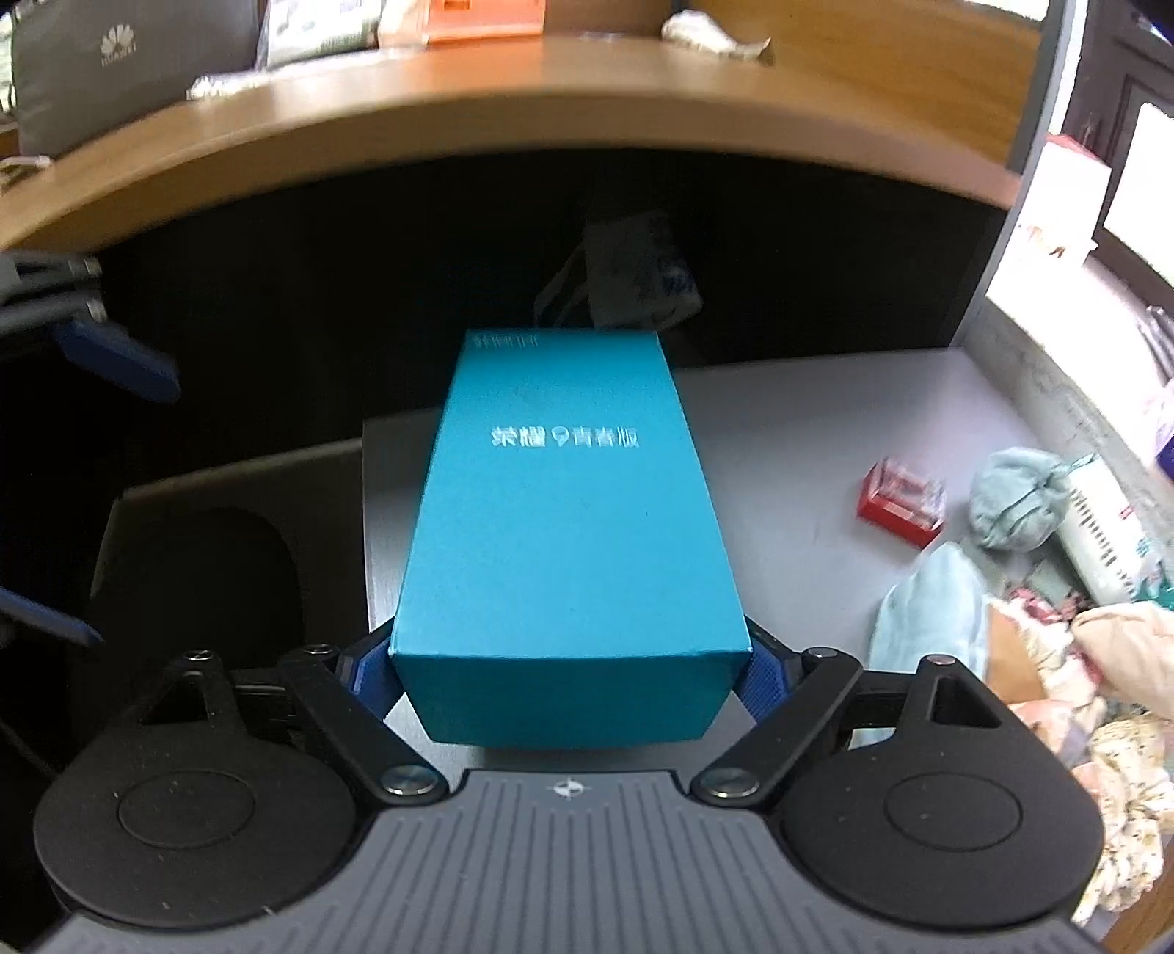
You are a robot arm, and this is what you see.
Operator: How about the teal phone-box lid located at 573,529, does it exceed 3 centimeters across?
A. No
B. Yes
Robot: B. Yes
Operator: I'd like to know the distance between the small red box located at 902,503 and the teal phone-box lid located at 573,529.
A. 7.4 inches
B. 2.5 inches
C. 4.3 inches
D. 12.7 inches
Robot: A. 7.4 inches
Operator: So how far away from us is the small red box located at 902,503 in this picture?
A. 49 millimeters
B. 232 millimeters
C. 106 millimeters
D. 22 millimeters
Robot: B. 232 millimeters
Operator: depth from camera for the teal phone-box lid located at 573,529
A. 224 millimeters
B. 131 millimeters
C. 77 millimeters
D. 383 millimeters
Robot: B. 131 millimeters
